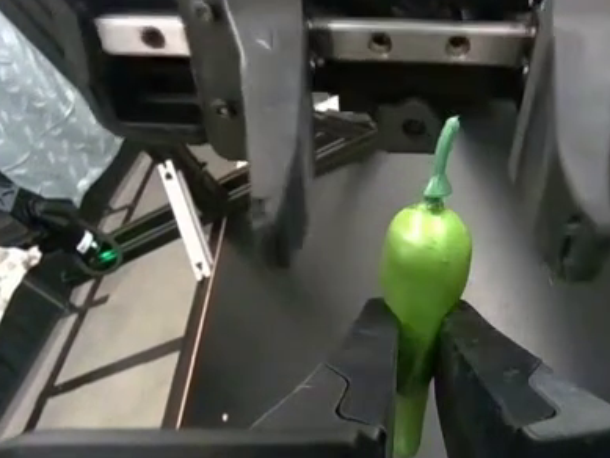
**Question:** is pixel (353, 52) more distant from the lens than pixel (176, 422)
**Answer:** No

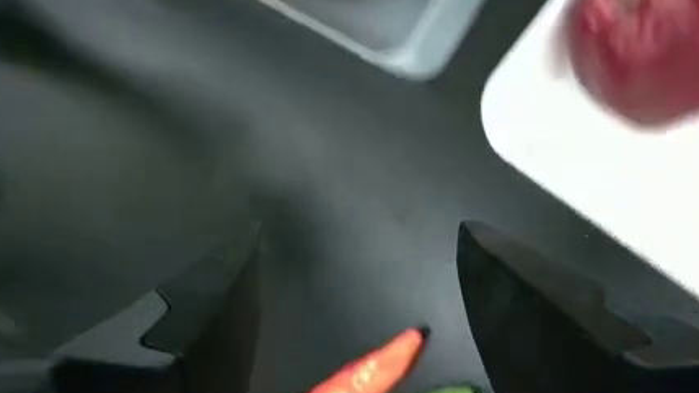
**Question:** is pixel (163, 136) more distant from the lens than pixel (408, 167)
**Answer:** Yes

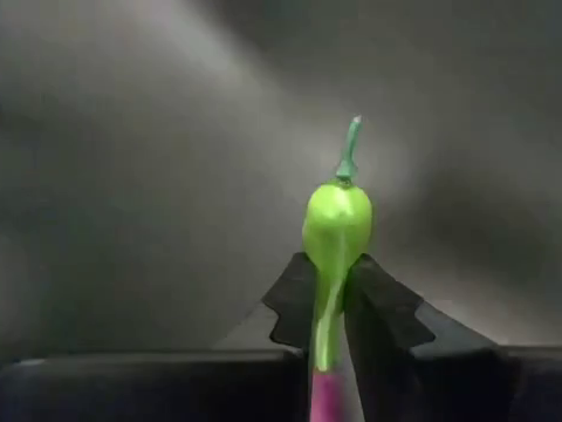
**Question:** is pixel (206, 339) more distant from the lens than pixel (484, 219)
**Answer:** Yes

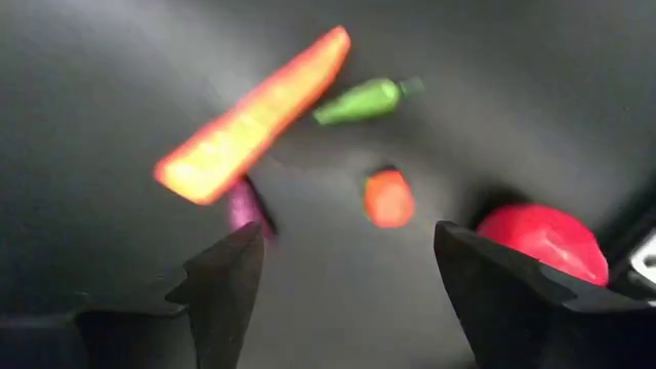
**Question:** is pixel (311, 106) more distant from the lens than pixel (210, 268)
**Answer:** Yes

